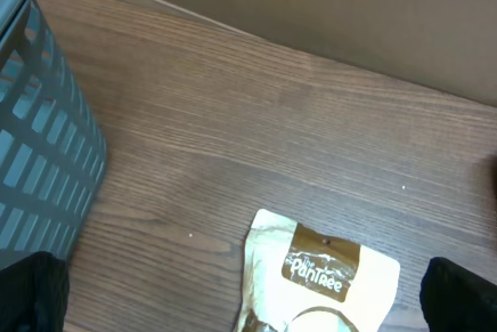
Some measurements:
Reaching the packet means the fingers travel eight centimetres right, twenty-one centimetres down and nineteen centimetres forward.
